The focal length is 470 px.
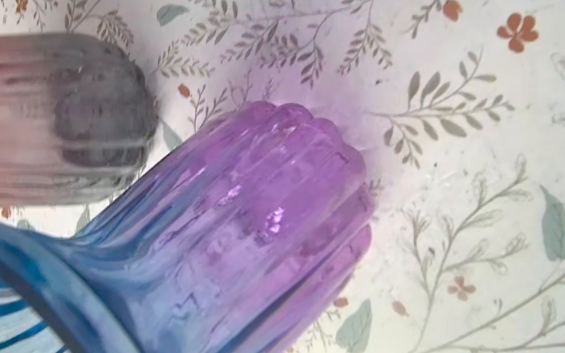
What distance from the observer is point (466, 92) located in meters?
0.263

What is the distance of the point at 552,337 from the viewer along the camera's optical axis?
269mm

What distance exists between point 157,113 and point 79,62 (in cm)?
7.6

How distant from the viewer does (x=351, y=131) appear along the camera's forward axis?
0.277 metres

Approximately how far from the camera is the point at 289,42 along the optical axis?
0.279 meters

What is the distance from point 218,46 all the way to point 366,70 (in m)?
0.089

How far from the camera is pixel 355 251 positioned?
0.283 meters

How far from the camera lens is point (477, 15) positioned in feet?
0.848

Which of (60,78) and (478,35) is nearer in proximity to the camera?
(60,78)

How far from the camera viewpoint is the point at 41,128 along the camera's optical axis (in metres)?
0.202

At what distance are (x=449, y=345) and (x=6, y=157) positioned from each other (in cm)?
24.6

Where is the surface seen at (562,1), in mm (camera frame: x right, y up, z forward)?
(128, 78, 250)

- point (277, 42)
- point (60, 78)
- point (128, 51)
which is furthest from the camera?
point (128, 51)

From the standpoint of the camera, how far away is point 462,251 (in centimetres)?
27.3

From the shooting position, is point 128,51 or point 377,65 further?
point 128,51

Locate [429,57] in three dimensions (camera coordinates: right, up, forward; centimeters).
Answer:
(7.3, 5.9, 26.5)

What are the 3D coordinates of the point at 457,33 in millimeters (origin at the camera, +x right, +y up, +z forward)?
(86, 69, 261)

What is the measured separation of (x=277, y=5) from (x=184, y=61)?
0.067m

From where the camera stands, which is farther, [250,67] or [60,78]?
[250,67]

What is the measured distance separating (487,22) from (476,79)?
27mm

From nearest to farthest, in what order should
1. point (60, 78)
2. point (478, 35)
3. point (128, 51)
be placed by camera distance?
point (60, 78)
point (478, 35)
point (128, 51)

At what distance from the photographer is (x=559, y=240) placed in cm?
26.3

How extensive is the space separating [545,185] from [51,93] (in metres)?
0.245
